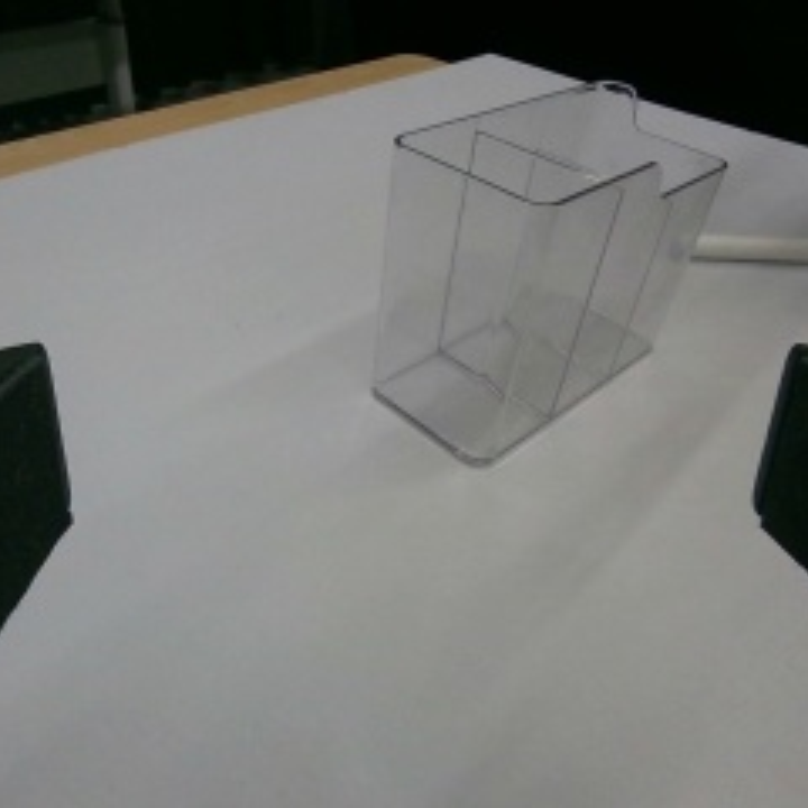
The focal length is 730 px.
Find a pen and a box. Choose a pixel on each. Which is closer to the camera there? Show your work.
Pen: at (806, 250), depth ≈ 39.6 cm
Box: at (536, 267), depth ≈ 21.4 cm
Depths: 21.4 < 39.6
Closer: box
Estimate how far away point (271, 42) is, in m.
2.561
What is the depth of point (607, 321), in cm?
27.0
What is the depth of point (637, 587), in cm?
22.4
